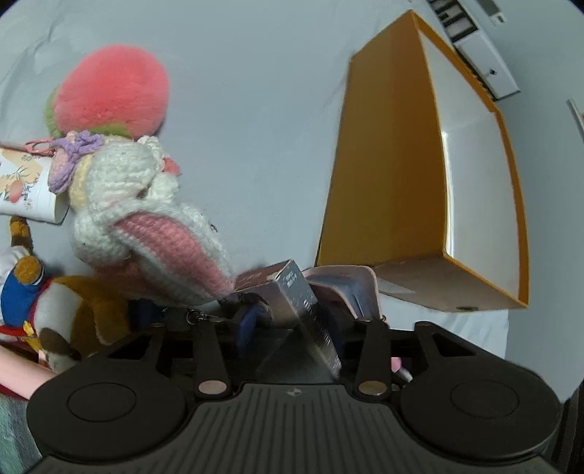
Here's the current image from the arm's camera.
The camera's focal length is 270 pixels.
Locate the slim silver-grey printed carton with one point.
[310, 314]

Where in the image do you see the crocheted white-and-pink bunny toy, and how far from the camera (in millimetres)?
[146, 226], 105 mm

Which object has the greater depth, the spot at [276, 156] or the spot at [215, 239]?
spot at [276, 156]

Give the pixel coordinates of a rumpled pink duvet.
Rumpled pink duvet not visible

